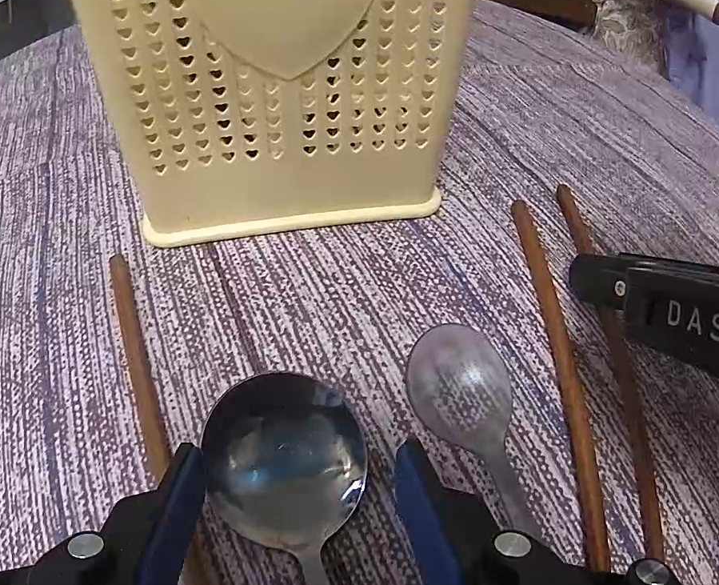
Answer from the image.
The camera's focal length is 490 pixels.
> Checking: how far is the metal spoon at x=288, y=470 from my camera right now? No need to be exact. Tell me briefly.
The depth of the metal spoon at x=288, y=470 is 5 in.
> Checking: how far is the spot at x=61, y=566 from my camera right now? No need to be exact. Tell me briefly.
The depth of the spot at x=61, y=566 is 2 in.
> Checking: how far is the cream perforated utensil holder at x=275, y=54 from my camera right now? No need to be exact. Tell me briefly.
The depth of the cream perforated utensil holder at x=275, y=54 is 6 in.
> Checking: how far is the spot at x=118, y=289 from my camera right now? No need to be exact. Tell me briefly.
The depth of the spot at x=118, y=289 is 7 in.
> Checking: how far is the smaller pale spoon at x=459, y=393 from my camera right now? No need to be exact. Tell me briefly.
The depth of the smaller pale spoon at x=459, y=393 is 6 in.
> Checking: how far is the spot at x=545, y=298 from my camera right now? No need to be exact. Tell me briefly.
The depth of the spot at x=545, y=298 is 7 in.
